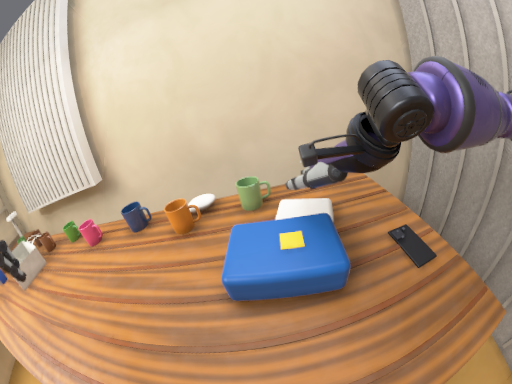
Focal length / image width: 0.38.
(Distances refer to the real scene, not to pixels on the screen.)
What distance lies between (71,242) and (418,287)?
142.9 centimetres

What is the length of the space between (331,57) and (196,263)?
3.743 ft

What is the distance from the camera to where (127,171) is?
0.990 metres

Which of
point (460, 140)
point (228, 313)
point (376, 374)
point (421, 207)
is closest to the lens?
point (460, 140)

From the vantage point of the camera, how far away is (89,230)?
62.1cm

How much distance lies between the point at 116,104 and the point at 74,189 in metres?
0.602

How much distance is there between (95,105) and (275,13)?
1.109 m

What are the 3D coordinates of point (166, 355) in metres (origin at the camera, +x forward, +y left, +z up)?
(0.271, 0.184, -0.337)

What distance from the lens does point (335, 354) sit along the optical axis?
23.9cm

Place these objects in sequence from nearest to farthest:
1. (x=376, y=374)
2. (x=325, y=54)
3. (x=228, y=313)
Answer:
(x=376, y=374), (x=228, y=313), (x=325, y=54)

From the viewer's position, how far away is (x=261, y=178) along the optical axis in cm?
111.5

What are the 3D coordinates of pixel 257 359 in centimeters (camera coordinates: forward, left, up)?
(26.1, -0.3, -30.3)

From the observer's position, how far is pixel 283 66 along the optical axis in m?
0.840

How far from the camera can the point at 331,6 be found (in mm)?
671

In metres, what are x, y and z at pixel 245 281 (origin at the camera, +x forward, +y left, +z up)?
(0.341, 0.020, -0.169)

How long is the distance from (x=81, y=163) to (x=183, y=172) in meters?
0.646

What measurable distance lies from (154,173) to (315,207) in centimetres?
90.1

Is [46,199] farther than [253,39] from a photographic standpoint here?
Yes

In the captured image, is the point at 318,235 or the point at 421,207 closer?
the point at 318,235

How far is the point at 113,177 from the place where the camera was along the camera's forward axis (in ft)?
3.254

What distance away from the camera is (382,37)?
0.754m

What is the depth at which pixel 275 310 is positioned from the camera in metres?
0.352

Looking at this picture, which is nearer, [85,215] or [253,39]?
[253,39]
